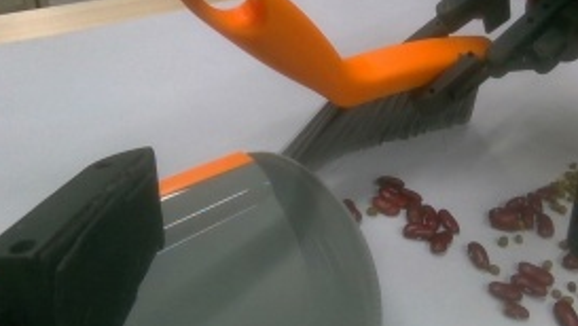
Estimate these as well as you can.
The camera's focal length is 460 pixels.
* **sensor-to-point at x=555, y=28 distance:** 21.0 centimetres
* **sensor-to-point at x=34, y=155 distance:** 25.0 centimetres
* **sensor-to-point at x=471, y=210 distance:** 24.7 centimetres
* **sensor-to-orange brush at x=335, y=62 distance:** 19.1 centimetres
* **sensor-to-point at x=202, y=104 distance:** 29.9 centimetres
